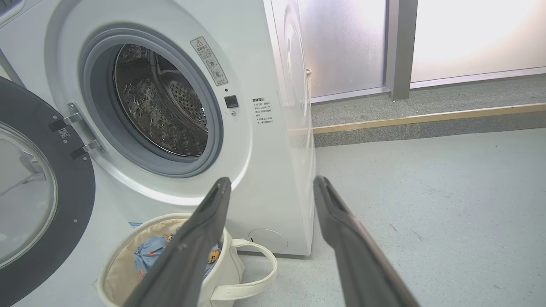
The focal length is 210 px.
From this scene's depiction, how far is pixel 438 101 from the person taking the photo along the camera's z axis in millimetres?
935

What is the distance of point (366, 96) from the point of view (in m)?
1.097

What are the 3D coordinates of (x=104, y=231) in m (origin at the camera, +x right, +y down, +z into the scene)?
(-0.686, 0.327, 0.842)

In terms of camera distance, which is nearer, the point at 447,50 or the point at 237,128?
the point at 237,128

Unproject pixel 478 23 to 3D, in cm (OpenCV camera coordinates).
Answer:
(93.2, -58.1, 89.1)

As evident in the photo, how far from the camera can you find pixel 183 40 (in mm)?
336

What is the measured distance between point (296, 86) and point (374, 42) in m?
0.808

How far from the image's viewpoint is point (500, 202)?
0.561 meters

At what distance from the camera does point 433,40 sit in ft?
3.143

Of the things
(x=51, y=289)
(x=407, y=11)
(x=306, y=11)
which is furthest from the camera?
(x=306, y=11)

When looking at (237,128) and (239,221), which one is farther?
(239,221)

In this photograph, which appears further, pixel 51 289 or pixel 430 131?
pixel 430 131

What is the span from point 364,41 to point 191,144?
94.6 cm

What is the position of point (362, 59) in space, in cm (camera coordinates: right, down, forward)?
(46.1, -47.3, 106.6)

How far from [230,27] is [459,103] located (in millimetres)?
1045

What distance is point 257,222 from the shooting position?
0.505m

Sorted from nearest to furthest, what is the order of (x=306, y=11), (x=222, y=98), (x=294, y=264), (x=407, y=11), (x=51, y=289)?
(x=222, y=98) < (x=294, y=264) < (x=51, y=289) < (x=407, y=11) < (x=306, y=11)

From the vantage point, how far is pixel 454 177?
67.8 cm

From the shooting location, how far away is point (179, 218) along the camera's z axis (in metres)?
0.544

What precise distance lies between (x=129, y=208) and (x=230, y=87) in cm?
49.7

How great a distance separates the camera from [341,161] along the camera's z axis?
0.885m

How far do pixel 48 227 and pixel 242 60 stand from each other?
0.512 metres

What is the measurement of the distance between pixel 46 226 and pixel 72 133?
200 mm
